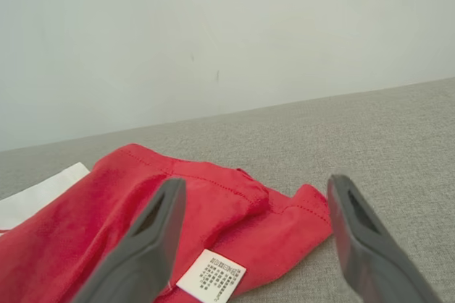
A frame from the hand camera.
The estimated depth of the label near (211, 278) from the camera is 8 inches.
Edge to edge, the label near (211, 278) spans 1 inch.
